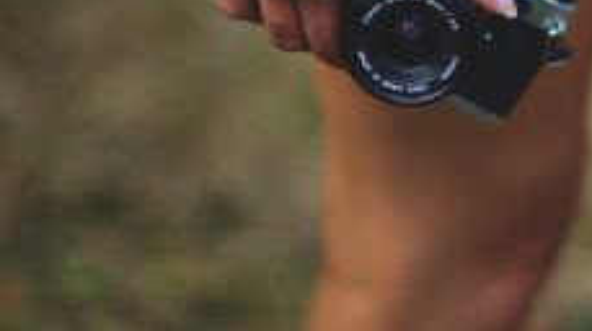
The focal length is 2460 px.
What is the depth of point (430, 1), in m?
0.958
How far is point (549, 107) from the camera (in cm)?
107.5
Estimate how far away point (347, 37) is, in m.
0.966
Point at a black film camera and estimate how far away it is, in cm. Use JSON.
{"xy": [445, 21], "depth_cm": 96.8}
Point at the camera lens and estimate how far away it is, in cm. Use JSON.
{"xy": [407, 24], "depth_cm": 96.8}
